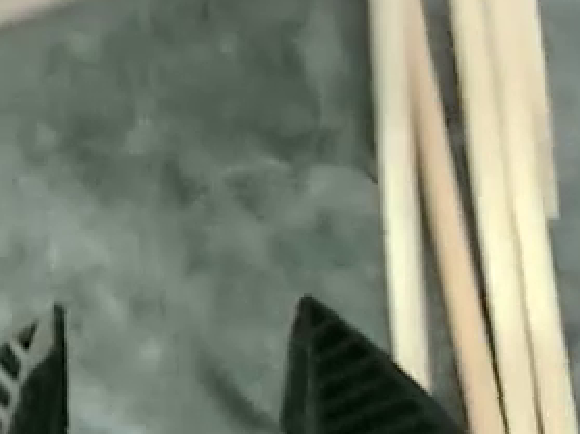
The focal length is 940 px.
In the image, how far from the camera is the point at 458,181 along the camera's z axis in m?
0.178

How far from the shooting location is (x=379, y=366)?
0.386ft

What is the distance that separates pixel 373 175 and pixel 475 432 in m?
0.049

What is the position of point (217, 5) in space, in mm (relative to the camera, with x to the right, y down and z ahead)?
(-14, -40, 174)

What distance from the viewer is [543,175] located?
0.581ft

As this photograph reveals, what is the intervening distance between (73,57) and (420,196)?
69 mm

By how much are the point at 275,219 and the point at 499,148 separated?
0.042 metres

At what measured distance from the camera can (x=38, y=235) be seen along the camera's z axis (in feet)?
0.546

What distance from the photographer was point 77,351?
16.5cm

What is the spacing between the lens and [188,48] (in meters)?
0.173

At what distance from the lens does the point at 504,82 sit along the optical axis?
17.5 centimetres

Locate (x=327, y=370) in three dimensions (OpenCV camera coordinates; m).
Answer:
(0.004, 0.019, 0.116)

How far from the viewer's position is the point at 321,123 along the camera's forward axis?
6.87 inches

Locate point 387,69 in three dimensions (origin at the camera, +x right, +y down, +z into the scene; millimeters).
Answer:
(17, -26, 169)

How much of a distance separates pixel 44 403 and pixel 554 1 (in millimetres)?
123

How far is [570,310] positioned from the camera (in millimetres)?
178
